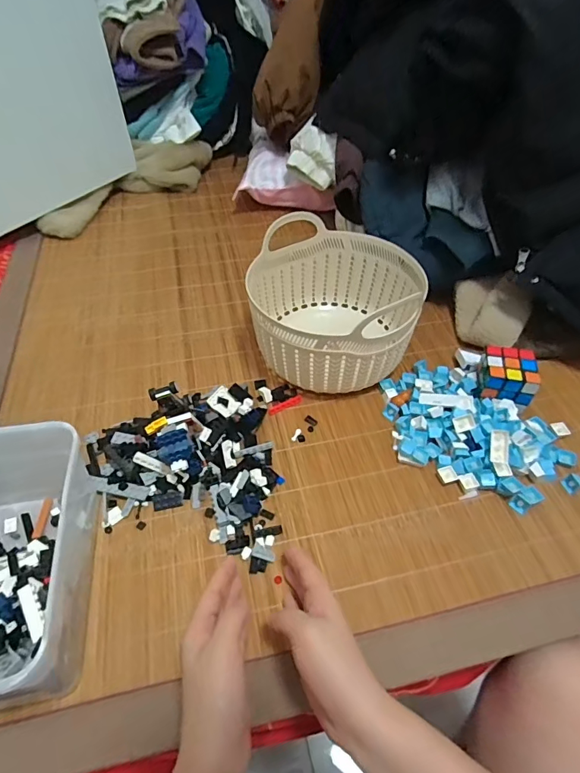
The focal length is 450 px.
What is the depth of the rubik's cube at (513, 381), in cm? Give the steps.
Opposite edges: (519, 349), (519, 409)
Physical size ≈ 7.7 cm
Size in pixels = 409 - 349 = 60 px
Depth = focal length · physical size / size in pixels = 450 · 7.7 / 60 = 57.8 cm
